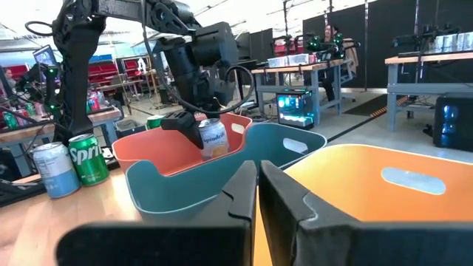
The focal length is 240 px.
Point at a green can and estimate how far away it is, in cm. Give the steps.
Position in the image: (84, 148)
Opposite edges: (79, 135), (96, 183)
Size in pixels = sqrt((96 - 79)^2 + (183 - 135)^2) = 51 px
True size ≈ 12.5 cm
Depth = focal length * true size / size in pixels = 240 * 12.5 / 51 = 58.8 cm
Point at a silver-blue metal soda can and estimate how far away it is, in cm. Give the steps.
Position in the image: (52, 158)
Opposite edges: (46, 144), (66, 195)
Size in pixels = sqrt((66 - 46)^2 + (195 - 144)^2) = 55 px
True size ≈ 12.7 cm
Depth = focal length * true size / size in pixels = 240 * 12.7 / 55 = 55.4 cm
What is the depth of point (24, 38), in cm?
424.8
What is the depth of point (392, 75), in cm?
305.1
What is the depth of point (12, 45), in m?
4.211
